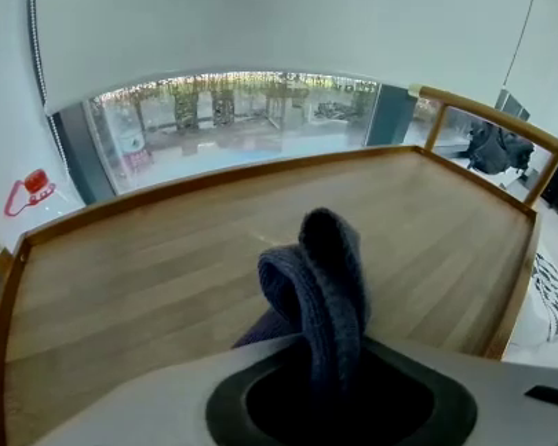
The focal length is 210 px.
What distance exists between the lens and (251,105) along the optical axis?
0.605 metres

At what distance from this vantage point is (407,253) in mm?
164

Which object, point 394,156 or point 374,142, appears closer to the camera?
point 394,156

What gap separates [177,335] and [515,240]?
0.371 m

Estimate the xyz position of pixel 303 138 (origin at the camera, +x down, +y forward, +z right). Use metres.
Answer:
(-0.310, 0.728, 0.081)

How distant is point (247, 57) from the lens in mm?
332

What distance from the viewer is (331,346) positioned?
72 mm

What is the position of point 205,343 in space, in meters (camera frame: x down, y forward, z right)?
(0.072, 0.118, -0.047)

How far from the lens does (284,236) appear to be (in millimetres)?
187

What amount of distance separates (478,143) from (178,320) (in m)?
1.613

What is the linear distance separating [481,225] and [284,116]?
64.2cm

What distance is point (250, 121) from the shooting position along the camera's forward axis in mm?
640

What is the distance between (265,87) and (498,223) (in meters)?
0.665

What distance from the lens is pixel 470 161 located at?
93.1 cm

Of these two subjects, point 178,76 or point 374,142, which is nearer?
point 178,76

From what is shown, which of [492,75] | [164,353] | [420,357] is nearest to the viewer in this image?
[420,357]

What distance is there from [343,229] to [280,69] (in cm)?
42.0

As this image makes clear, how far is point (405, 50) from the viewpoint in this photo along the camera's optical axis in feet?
1.276

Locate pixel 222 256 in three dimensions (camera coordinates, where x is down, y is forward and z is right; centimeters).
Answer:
(2.7, 17.0, -4.6)

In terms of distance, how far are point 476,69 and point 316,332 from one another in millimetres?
1105

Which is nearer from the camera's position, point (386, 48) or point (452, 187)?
point (452, 187)

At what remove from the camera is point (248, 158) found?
0.713 metres

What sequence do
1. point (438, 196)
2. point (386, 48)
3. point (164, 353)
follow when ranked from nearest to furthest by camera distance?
point (164, 353), point (438, 196), point (386, 48)
